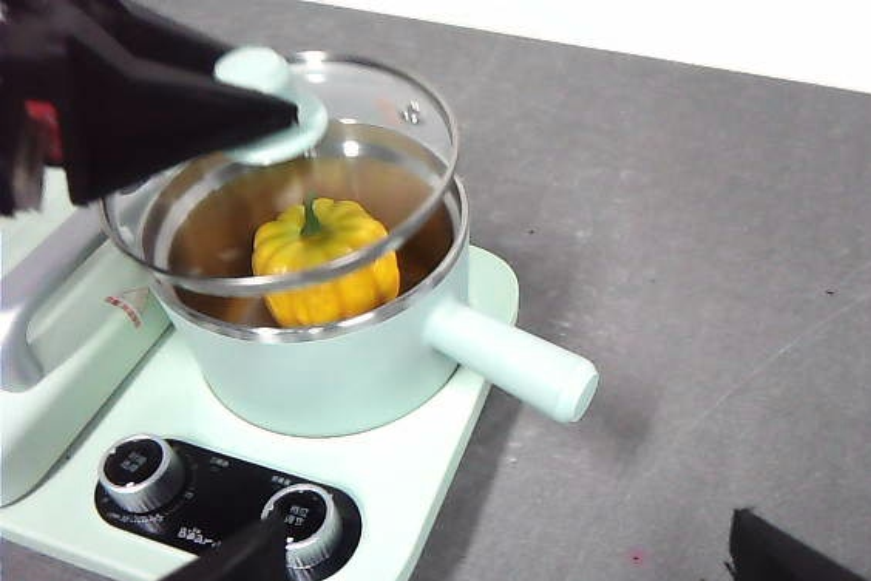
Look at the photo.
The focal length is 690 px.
Relative to the jaws and in their own frame, the glossy yellow ribbed pumpkin is 0.104 metres to the left, 0.004 metres up and 0.281 metres forward.
The left-right offset of the pot handle @ [553, 379] with respect to the end effector is 0.020 metres to the right.
The fingertips would draw level with the pot handle @ [553, 379] after a forward move of 0.181 metres.
